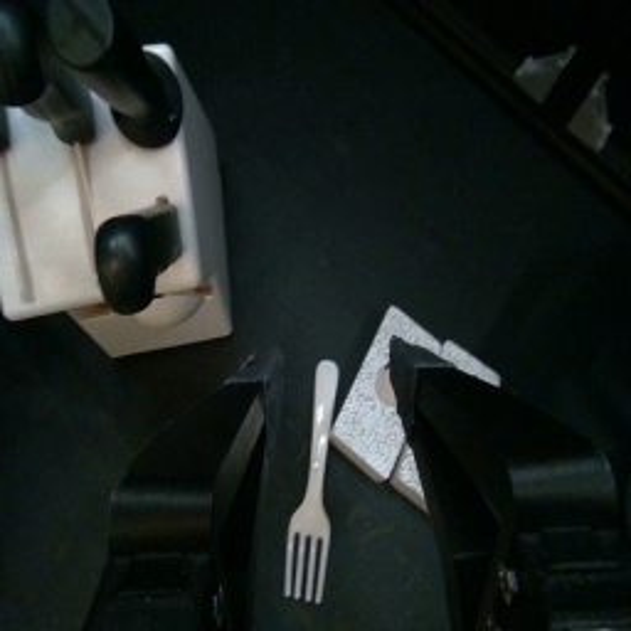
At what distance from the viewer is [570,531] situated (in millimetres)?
71

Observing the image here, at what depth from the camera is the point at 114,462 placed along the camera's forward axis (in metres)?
0.24

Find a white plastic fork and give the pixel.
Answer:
[311,494]

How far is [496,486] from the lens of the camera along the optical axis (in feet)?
0.26

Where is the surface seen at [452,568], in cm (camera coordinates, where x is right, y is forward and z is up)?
(3.6, 10.3, -5.1)

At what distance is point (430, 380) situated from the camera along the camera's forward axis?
11.0cm

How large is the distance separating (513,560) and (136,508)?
7.2 centimetres

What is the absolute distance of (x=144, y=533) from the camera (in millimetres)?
70

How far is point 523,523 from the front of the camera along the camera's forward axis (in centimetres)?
7.1

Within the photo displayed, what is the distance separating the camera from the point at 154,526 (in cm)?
7.0

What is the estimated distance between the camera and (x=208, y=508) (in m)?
0.07

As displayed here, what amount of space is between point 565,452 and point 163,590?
0.08m

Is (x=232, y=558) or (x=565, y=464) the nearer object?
(x=565, y=464)

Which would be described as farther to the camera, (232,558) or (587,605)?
(232,558)

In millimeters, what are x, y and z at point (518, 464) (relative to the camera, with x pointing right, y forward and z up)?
(38, 73, -22)

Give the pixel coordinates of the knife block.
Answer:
(109, 188)

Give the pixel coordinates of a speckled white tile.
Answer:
(370,422)

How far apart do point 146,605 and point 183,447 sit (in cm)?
2.3

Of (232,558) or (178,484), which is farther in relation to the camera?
(232,558)
